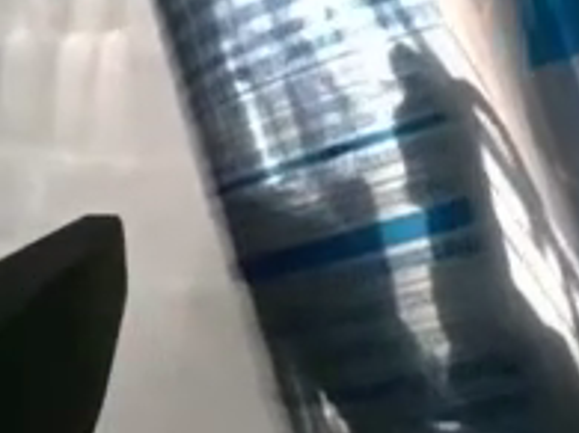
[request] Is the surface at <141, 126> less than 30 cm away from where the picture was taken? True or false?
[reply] True.
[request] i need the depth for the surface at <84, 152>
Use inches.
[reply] Around 5.9 in.
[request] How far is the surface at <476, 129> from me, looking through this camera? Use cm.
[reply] Around 8.8 cm.
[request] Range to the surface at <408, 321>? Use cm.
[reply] Around 9.0 cm.
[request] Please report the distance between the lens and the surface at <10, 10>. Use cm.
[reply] Around 15.3 cm.
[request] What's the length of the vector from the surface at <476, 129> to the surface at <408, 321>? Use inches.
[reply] Around 0.7 in.
